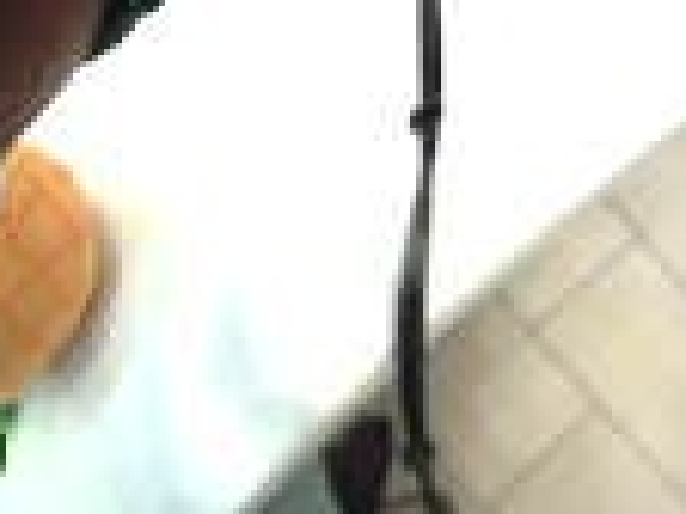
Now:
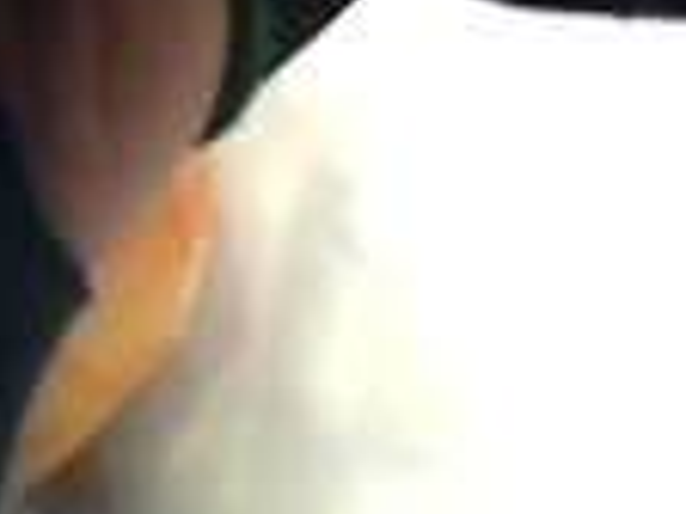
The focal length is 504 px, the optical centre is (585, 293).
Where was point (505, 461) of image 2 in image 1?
[148, 352]
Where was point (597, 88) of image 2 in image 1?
[219, 187]
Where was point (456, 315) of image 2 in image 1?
[147, 288]
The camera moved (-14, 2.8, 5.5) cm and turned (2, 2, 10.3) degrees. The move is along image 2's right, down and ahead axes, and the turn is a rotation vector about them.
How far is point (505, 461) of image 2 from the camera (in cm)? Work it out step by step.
Same point in image 1: (148, 352)
Lens distortion: too large to triangulate
Estimated depth ≈ 7.0 cm
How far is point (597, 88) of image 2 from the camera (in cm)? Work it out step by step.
Same point in image 1: (219, 187)
Lens distortion: too large to triangulate
Estimated depth ≈ 8.5 cm
